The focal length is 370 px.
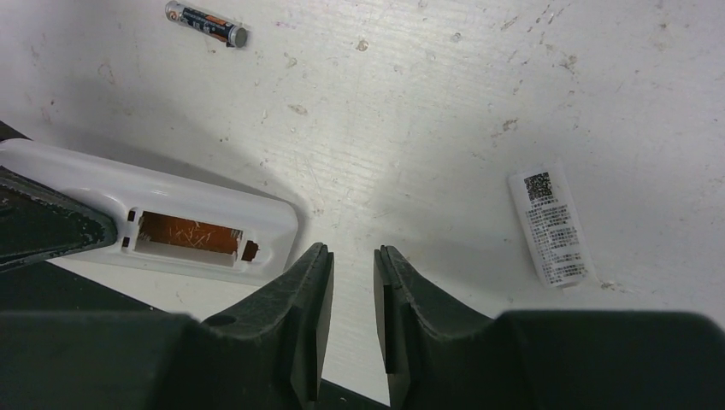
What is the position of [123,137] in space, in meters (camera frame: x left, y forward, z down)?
(0.144, 0.224, -0.041)

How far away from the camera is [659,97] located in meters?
0.15

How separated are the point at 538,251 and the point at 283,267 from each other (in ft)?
0.43

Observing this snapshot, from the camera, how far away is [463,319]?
0.07m

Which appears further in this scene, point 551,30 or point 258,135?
point 258,135

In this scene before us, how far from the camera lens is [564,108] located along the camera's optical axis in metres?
0.16

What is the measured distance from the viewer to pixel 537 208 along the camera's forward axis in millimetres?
171

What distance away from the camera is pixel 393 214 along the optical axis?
19.3 cm

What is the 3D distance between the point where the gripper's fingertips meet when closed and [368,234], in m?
0.05

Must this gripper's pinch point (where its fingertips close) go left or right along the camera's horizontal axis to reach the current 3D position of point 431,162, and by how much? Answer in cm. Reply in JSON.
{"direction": "right", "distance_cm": 3.8}

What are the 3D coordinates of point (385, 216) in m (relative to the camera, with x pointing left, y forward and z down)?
(-0.013, 0.194, 0.006)

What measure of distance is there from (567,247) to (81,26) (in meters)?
0.29

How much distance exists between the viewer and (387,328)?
0.11 metres

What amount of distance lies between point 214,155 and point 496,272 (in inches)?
6.52

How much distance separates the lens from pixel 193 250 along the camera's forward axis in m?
0.18

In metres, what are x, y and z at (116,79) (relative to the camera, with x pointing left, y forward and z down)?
(0.142, 0.214, -0.073)

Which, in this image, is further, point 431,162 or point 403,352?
point 431,162

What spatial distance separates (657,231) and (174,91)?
25.2cm

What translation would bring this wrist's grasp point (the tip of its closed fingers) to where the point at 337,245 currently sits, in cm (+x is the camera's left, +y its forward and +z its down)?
(0.9, 5.6, 0.5)

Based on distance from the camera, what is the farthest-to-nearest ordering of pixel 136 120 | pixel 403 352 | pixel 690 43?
pixel 136 120 > pixel 690 43 > pixel 403 352

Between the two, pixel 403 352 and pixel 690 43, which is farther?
pixel 690 43

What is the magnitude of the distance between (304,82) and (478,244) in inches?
4.70

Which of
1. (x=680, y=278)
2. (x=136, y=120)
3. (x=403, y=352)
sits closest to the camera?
(x=403, y=352)

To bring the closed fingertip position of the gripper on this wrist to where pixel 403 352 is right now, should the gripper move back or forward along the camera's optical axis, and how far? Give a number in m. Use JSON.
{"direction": "back", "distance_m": 0.070}

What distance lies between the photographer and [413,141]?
0.593 feet

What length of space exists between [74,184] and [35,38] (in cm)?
13.8

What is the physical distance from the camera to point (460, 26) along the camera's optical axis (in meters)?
0.16
